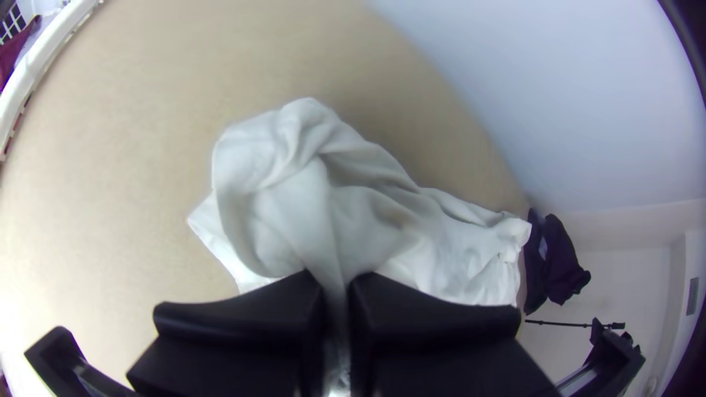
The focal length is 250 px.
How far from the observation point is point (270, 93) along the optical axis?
184 millimetres

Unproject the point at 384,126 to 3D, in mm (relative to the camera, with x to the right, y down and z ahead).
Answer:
(53, -81, 257)

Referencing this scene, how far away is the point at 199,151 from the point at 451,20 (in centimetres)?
47.3

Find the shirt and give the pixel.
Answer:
(295, 191)

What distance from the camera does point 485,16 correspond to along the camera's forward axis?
0.303 m

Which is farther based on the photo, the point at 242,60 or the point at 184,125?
the point at 242,60

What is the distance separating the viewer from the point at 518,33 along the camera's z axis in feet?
0.980

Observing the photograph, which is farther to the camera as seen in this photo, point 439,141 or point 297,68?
point 439,141

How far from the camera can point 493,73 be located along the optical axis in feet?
1.375

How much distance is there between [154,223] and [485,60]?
1.934 feet

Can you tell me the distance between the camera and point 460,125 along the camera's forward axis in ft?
1.223

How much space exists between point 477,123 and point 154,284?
1.767 feet

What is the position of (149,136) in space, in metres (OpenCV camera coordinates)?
(-0.122, -0.044, 0.130)

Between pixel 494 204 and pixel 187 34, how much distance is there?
547mm

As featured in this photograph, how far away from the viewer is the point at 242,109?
0.558 ft

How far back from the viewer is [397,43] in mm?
293

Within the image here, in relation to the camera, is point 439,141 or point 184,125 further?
point 439,141

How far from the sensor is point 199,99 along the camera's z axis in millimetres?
151
